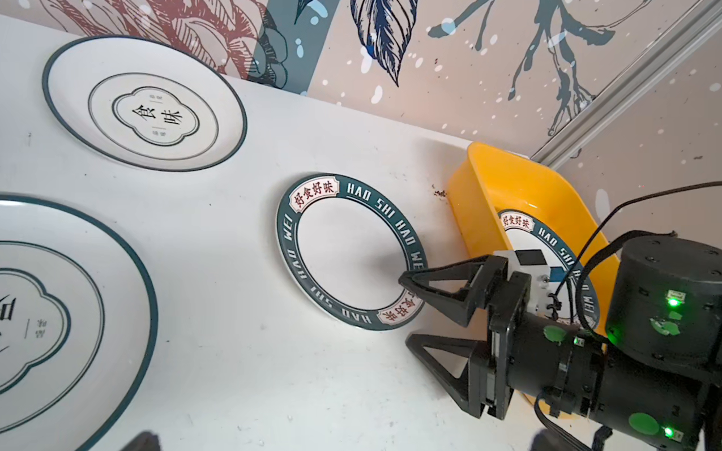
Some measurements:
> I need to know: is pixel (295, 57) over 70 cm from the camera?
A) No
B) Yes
A
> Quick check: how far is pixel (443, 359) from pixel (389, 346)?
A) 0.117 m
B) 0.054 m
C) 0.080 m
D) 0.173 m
B
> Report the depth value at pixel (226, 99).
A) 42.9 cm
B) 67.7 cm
A
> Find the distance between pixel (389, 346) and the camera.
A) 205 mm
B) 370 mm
B
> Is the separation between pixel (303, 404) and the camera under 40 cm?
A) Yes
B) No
A
